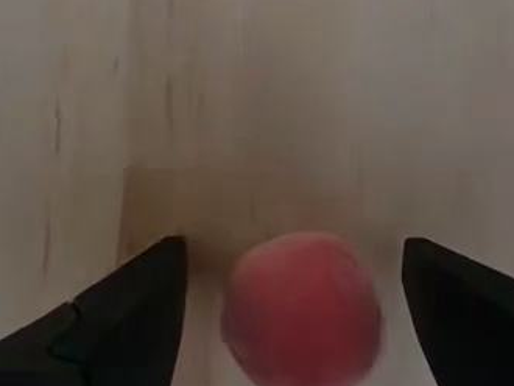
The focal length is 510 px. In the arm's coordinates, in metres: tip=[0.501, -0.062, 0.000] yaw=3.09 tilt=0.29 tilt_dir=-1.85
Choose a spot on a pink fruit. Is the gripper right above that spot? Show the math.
Pink fruit: at (304, 315)
Where the gripper would land: (298, 267)
Error right in the picture ≈ -0.002 m
Error up in the picture ≈ -0.003 m
Picture right, in the arm's axes = (cos(yaw), sin(yaw)) = (cos(3.09), sin(3.09)) = (-0.999, 0.052)
Picture up, in the arm's axes = (-sin(yaw), cos(yaw)) = (-0.052, -0.999)
Move = error right × picture right + error up × picture up = -0.002 × (-0.999, 0.052) + (-0.003) × (-0.052, -0.999) = (0.002, 0.003) m
New position = tip + move = (0.501, -0.062) + (0.002, 0.003) = (0.503, -0.059) m
Length of the move = √(0.002² + 0.003²) = 0.004 m
Lined up (within 0.02 m)? 0.004 < 0.02, so yes
